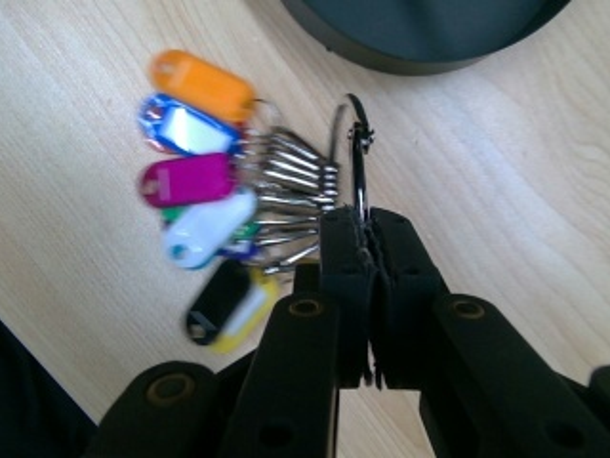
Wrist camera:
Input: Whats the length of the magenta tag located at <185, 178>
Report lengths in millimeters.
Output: 46
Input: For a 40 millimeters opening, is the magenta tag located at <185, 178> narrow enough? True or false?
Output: True.
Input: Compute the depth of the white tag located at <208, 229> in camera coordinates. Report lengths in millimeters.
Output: 189
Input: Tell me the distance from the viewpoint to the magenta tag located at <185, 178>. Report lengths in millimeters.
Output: 184
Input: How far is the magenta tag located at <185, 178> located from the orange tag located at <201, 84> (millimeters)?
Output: 42
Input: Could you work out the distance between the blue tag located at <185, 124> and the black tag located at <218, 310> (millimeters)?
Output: 89
